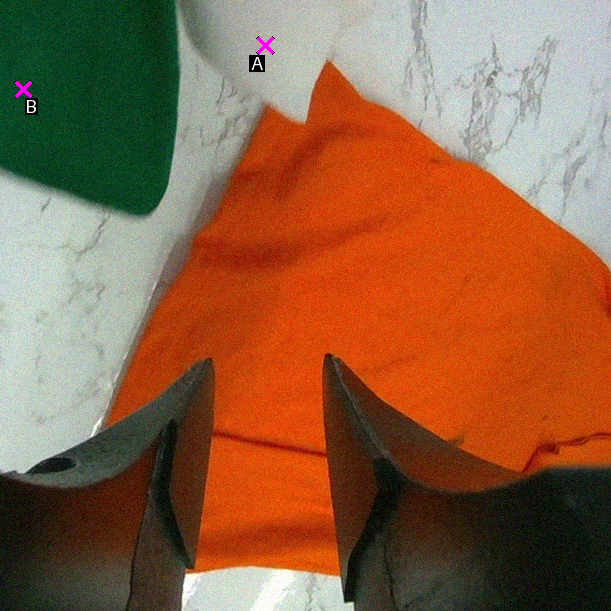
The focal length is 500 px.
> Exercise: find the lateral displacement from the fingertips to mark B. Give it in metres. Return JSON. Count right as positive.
{"right_m": -0.048}
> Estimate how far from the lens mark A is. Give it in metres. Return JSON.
{"value_m": 0.125}
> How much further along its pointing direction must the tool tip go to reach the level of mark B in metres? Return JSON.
{"value_m": 0.016}
